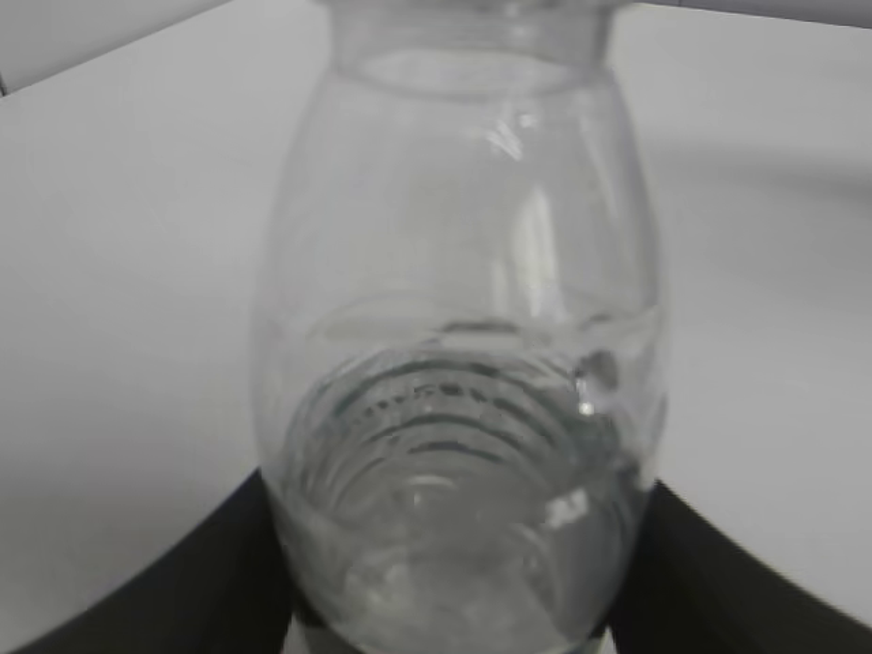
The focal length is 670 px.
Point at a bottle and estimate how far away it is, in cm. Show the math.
Position in the image: (463, 368)
Endpoints: (252, 326), (662, 326)
Size in pixels = 662 - 252 = 410 px
Actual size ≈ 15.6 cm
Depth = focal length * actual size / size in pixels = 670 * 15.6 / 410 = 25.5 cm
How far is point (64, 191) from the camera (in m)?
0.325
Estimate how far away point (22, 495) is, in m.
0.193
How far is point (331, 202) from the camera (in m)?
0.325
